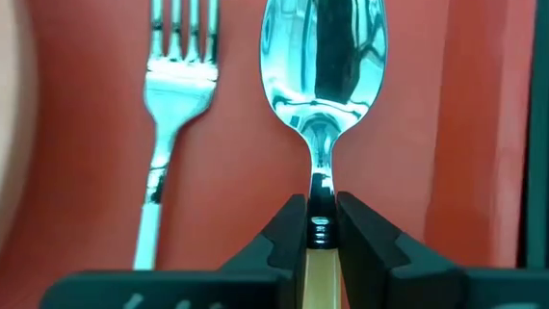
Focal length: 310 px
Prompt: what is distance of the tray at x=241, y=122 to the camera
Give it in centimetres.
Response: 11.8 centimetres.

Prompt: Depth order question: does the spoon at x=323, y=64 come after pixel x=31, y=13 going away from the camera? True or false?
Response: False.

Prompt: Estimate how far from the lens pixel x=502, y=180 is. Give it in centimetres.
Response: 10.3 centimetres.

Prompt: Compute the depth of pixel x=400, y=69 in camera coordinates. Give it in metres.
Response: 0.124 metres.

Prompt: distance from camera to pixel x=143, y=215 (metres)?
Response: 0.109 metres.

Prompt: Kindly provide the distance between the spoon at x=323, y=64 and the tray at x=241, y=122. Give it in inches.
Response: 1.5 inches.

